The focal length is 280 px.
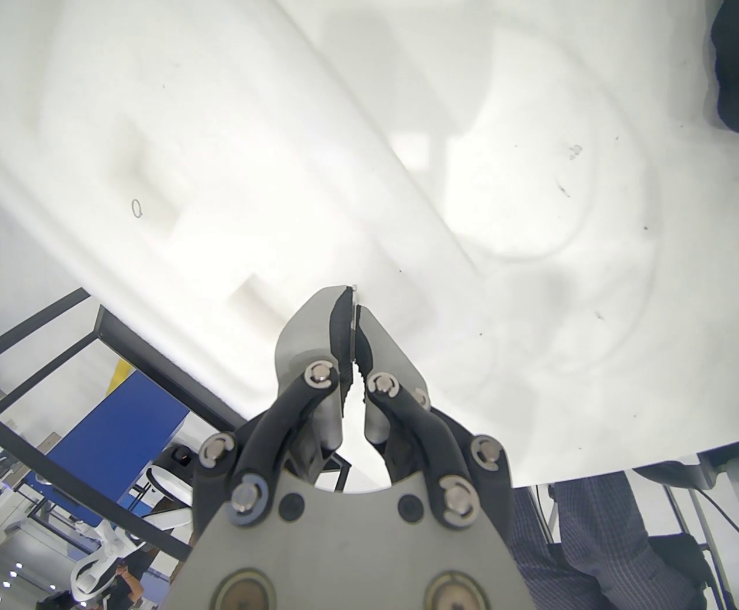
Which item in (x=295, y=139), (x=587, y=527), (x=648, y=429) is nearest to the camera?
(x=295, y=139)

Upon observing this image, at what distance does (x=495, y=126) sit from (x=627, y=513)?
0.869 meters

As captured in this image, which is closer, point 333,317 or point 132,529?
point 333,317

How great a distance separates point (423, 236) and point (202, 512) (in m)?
0.142

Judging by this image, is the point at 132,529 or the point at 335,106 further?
the point at 132,529

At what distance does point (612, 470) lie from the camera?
0.219 m

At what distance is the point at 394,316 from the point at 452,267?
49 mm

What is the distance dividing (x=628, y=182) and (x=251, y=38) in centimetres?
17.2

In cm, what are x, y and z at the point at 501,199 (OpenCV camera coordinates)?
(6.2, -4.9, 13.3)

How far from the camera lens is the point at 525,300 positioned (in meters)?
0.158

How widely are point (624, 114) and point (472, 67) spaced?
62mm

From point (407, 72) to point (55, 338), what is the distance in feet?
10.006

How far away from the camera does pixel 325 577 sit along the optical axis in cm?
4.7

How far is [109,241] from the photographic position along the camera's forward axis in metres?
0.165

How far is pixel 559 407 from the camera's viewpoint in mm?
194

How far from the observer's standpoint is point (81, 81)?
11.5cm

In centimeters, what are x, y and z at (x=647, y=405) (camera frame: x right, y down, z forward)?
(18.1, 6.5, 17.7)

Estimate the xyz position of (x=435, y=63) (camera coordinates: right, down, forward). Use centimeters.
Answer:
(2.7, -9.7, 11.1)

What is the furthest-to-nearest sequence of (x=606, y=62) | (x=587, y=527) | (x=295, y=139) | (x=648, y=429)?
(x=587, y=527), (x=648, y=429), (x=295, y=139), (x=606, y=62)

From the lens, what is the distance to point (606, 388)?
6.95 inches

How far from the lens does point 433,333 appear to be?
18.5cm

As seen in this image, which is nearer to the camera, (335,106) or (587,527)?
(335,106)

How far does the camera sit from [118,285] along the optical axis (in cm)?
18.0
